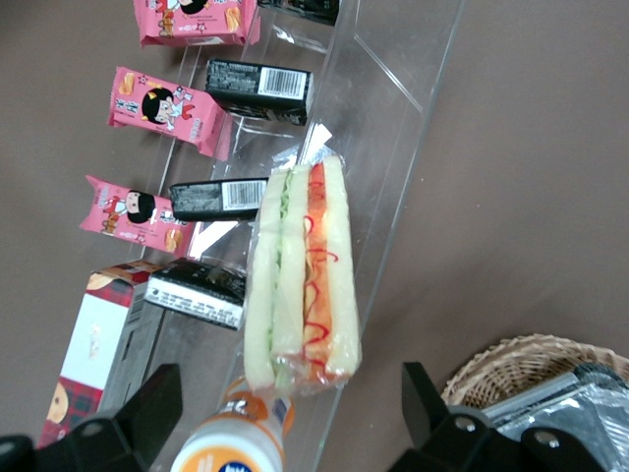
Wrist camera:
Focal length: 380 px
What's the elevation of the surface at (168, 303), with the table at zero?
Around 14.3cm.
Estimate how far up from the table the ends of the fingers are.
Around 25.5cm.
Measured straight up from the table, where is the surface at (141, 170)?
Around 0.0cm.
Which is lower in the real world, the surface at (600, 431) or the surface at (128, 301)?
The surface at (600, 431).
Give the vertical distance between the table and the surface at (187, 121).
Around 6.7cm.
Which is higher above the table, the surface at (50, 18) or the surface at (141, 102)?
The surface at (141, 102).
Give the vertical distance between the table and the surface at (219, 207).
Around 14.2cm.
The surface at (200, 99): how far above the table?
Around 6.7cm.
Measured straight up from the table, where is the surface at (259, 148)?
Around 2.1cm.
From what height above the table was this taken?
Around 40.7cm.
